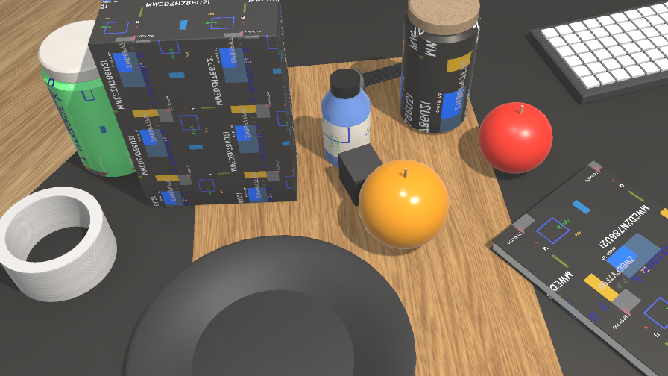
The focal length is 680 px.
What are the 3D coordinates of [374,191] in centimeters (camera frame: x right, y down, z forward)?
(3.6, 0.3, 60.8)

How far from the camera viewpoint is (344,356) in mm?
574

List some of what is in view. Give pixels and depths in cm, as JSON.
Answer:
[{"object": "jar", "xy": [438, 63], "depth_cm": 66.8}, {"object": "block", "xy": [357, 168], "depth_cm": 66.7}, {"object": "bottle", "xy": [344, 115], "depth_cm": 66.3}]

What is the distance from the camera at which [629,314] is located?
1.904 ft

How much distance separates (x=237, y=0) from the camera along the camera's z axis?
56.8 centimetres

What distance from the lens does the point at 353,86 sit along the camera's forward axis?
25.55 inches

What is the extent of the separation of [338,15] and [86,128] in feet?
1.248

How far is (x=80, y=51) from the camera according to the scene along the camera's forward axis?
0.630 m

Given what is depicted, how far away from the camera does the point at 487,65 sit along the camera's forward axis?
82.0cm

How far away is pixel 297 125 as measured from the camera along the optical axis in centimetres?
76.3

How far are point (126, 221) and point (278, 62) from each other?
24.8cm

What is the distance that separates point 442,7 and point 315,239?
25.2 centimetres

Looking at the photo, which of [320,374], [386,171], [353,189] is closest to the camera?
[320,374]

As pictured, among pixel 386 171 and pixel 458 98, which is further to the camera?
pixel 458 98

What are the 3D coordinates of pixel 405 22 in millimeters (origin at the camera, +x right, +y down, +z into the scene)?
(71, -163, 670)

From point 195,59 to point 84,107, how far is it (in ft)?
0.506

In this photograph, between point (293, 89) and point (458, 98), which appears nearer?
point (458, 98)

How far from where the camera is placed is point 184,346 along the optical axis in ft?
1.911
